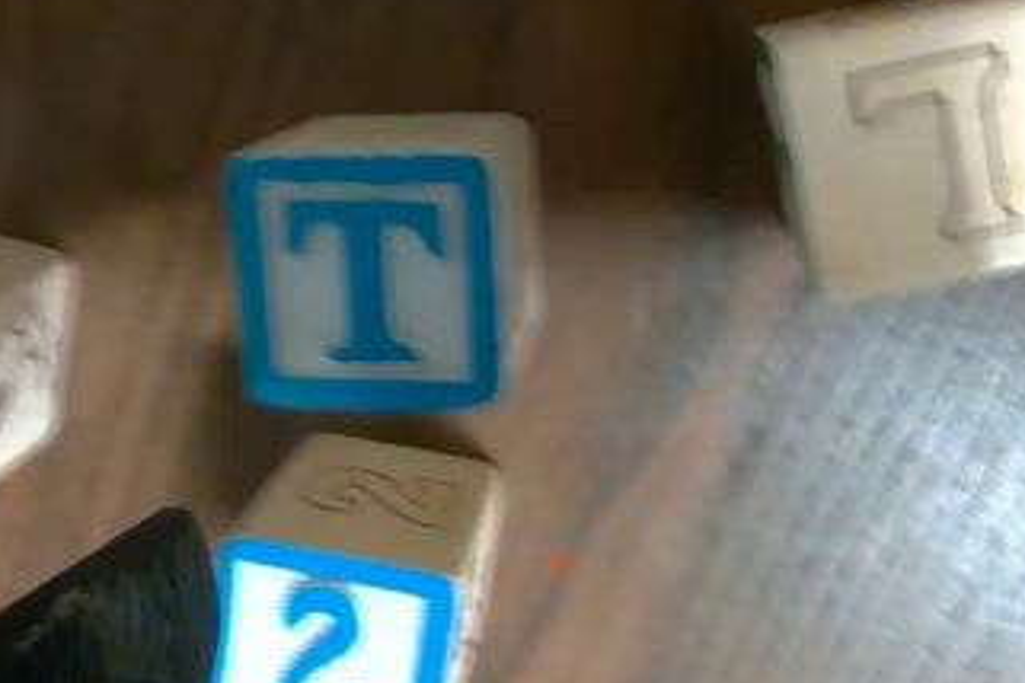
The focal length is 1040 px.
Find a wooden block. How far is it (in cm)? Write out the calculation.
Position in the image: (924, 84)
Endpoints: (906, 3), (953, 280)
Size in pixels = sqrt((953 - 906)^2 + (280 - 3)^2) = 281 px
True size ≈ 3.0 cm
Distance = focal length * true size / size in pixels = 1040 * 3.0 / 281 = 11.1 cm
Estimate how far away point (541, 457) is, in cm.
15.3
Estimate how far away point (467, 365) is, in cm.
11.7
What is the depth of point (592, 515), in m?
0.155
